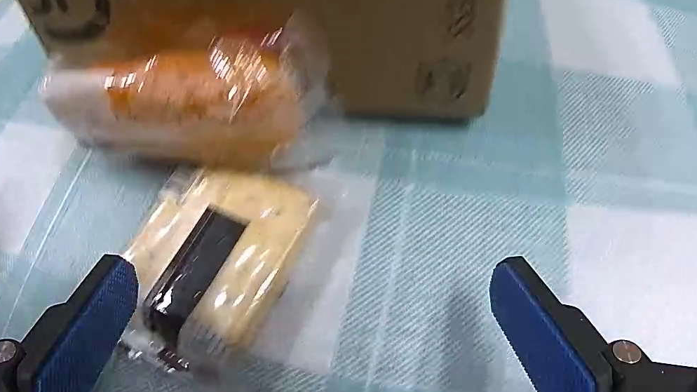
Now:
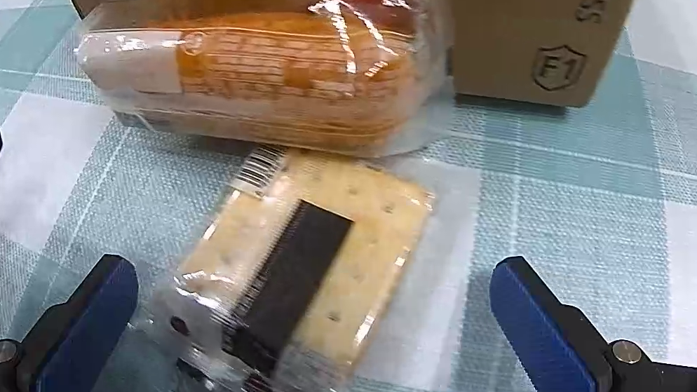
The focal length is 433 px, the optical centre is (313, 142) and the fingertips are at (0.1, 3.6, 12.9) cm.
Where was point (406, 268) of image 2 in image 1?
[290, 263]
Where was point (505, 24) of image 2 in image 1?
[379, 47]
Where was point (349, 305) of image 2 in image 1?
[237, 294]
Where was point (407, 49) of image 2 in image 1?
[278, 78]
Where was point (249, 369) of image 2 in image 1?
[165, 344]
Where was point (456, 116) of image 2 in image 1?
[355, 131]
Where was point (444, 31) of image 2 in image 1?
[318, 59]
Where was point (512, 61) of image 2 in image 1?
[397, 77]
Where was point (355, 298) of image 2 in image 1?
[242, 288]
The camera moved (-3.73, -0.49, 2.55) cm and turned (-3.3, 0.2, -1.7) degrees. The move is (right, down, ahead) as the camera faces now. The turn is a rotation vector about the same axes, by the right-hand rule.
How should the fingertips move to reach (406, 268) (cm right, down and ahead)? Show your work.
Same point in image 1: (290, 263)
Lens distortion: small
With the camera's turn undone = (290, 263) rotated by (3.3, -0.2, 1.7) degrees = (286, 236)
Parallax in x = 286 - 406 = -120 px
Pixels from centre = 286 - 313 = -27 px
Depth = (focal length * move right - pixels from centre * move ahead) / parallax = (433 * (-3.73) - (-27) * 2.55) / (-120) = (-1615.09 - (-68.85)) / (-120) = -1546.24 / (-120) = 12.9 cm
Right of the camera: about 2.9 cm
Down from the camera: about 3.9 cm
Offset = (right, down, depth) - fingertips = (2.9, 3.9, 12.9) - (0.1, 3.6, 12.9) = (2.8, 0.3, 0.0) cm
Would the fingertips close on that exact spot? maybe
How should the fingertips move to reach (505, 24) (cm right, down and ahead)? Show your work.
Same point in image 1: (379, 47)
Lens distortion: too large to triangulate
Estimated depth: about 12.7 cm
Right of the camera: about 6.3 cm
Down from the camera: about -3.8 cm
Offset = (right, down, depth) - fingertips = (6.3, -3.8, 12.7) - (0.1, 3.6, 12.9) = (6.2, -7.4, -0.2) cm
Would the fingertips close on that exact spot? no
